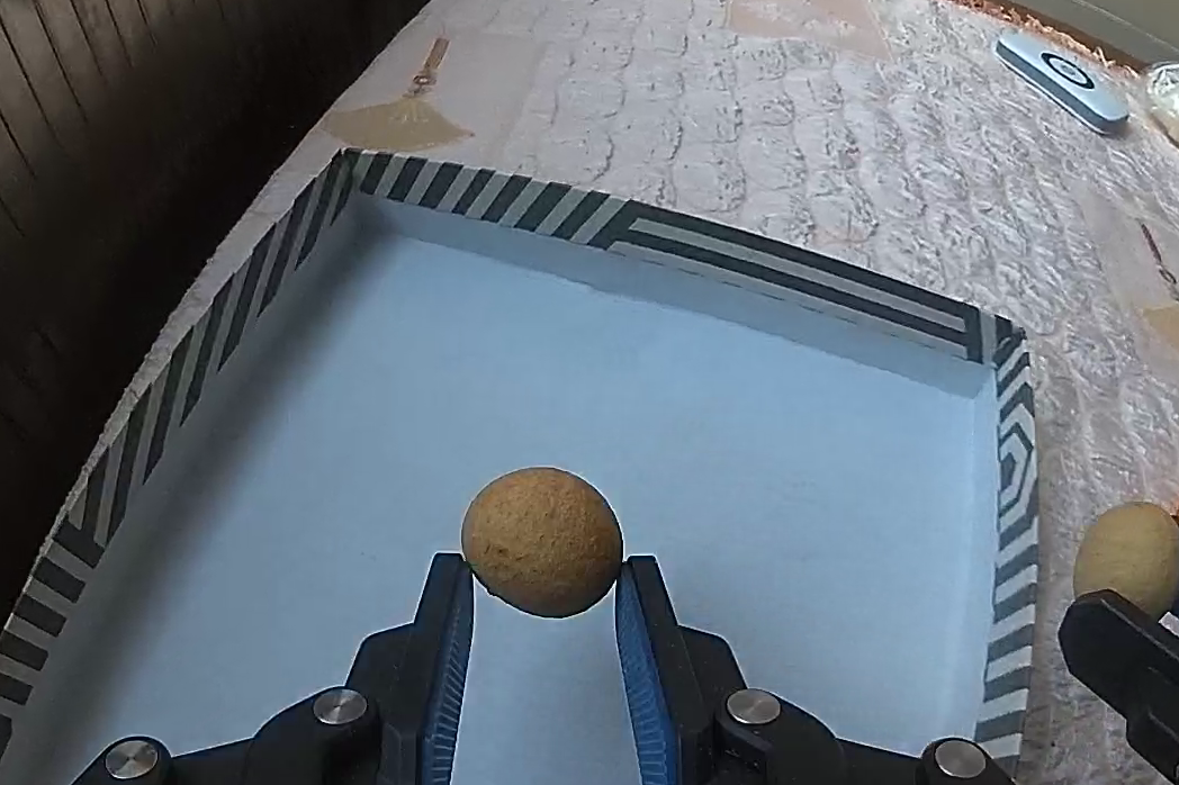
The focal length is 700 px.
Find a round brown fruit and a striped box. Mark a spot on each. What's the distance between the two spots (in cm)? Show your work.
Round brown fruit: at (542, 540), depth ~ 11.3 cm
Striped box: at (1008, 467), depth ~ 15.9 cm
Offset in the image plane ~ 12.9 cm
Depth offset = 15.9 - 11.3 = 4.6 cm
Total distance = sqrt(offset in the image plane**2 + depth offset**2) = sqrt(12.9**2 + 4.6**2) = 13.7 cm
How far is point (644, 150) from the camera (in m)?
0.27
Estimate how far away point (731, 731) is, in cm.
7.5
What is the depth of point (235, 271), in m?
0.18
